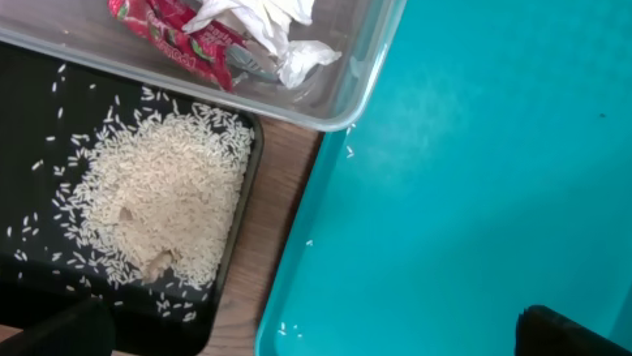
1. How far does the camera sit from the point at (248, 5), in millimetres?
248 millimetres.
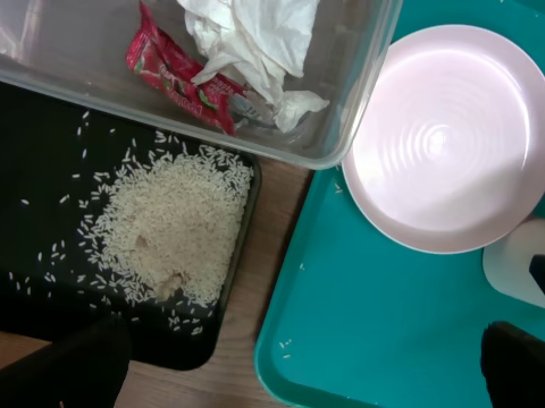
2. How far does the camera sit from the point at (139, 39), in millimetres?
267 millimetres.
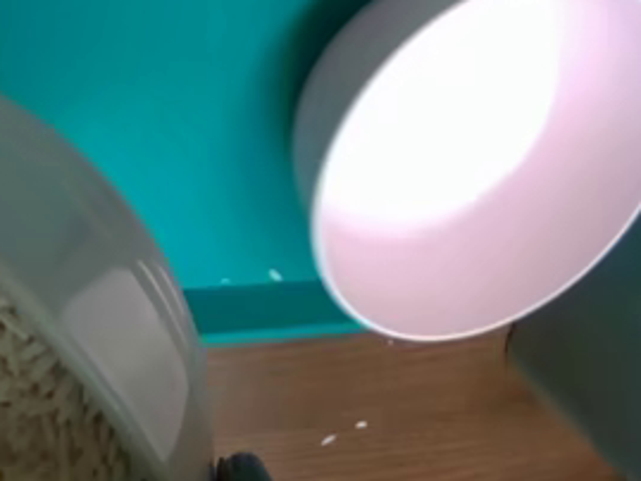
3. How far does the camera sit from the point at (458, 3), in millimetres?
193 millimetres.
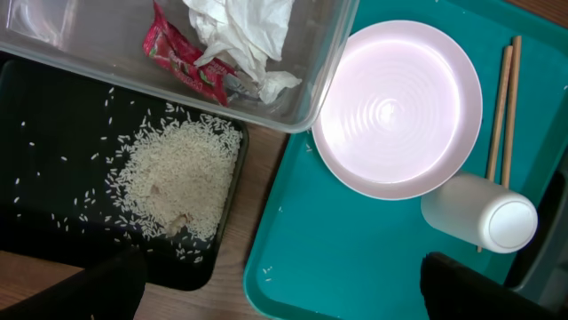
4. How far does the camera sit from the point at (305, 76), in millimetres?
290 millimetres.
